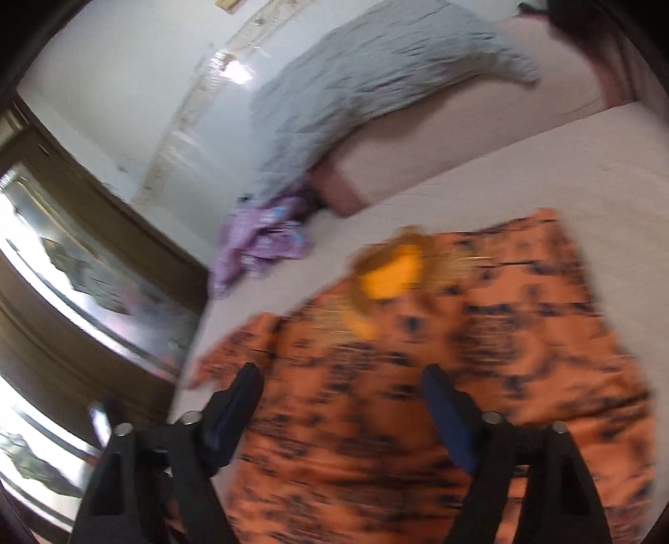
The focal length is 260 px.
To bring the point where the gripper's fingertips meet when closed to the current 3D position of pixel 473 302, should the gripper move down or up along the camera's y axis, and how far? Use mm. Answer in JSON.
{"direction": "up", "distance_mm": 31}

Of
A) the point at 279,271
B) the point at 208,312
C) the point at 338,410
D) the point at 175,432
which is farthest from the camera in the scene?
the point at 208,312

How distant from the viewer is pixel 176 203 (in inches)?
38.54

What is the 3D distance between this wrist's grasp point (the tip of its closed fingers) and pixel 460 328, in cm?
12.6

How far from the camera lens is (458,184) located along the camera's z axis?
1.149ft

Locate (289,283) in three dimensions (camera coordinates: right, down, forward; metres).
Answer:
(-0.096, -0.025, 0.510)

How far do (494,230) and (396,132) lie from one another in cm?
26.3

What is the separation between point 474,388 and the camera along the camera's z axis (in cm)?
16.6

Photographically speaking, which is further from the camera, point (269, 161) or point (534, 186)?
point (269, 161)

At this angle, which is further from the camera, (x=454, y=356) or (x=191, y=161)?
(x=191, y=161)

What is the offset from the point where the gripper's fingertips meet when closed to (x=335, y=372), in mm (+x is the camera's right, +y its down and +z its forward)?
(-3, 46, 142)

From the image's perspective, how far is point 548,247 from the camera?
0.593 feet

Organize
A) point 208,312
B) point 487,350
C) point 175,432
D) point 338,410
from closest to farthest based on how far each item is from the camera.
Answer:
point 175,432, point 487,350, point 338,410, point 208,312

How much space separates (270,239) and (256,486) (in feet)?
1.49

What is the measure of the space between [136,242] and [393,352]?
1207mm

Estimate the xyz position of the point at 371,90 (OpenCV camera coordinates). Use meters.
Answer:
(0.053, -0.320, 0.306)

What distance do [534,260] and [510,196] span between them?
139 millimetres

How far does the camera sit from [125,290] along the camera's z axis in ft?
2.70

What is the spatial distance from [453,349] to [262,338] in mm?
285

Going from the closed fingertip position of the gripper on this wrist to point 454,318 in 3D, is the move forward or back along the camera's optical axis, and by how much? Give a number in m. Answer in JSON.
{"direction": "forward", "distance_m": 0.080}

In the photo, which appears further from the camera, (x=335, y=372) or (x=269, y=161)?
(x=269, y=161)

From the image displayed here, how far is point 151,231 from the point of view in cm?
94.3

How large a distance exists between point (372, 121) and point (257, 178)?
253mm

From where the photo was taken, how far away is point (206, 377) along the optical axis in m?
0.52

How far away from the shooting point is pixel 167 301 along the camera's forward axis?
3.209 ft

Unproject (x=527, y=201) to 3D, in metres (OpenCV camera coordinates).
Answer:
(0.242, -0.120, 0.247)

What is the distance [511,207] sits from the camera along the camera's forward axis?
0.26 m
